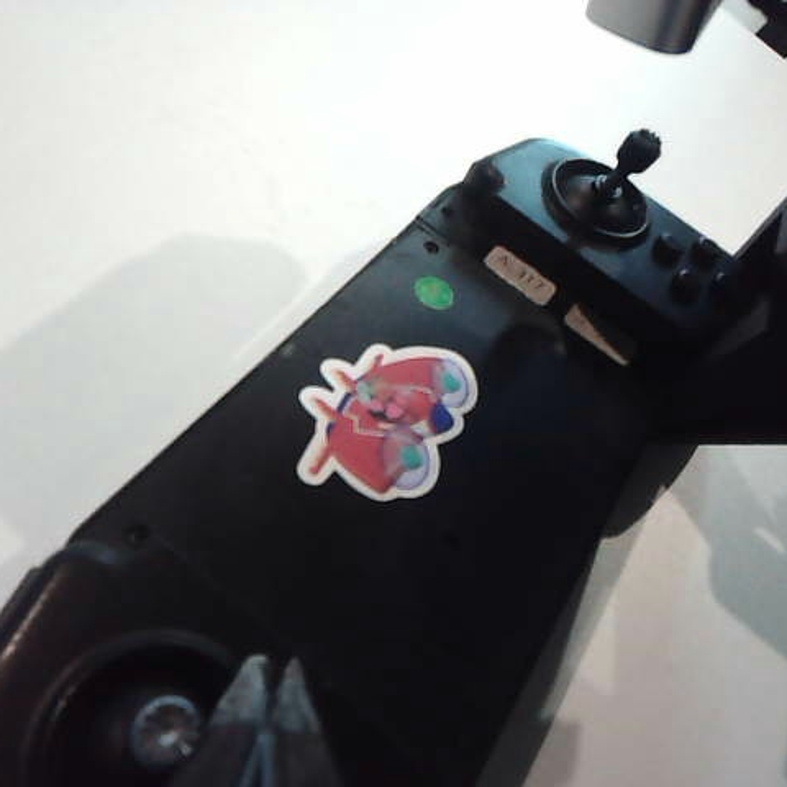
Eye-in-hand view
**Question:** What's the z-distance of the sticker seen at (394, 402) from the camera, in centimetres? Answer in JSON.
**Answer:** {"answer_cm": 15.7}

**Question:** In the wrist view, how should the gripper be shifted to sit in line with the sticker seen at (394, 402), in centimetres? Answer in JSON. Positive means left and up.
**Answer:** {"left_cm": -1.9, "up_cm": 0.2}

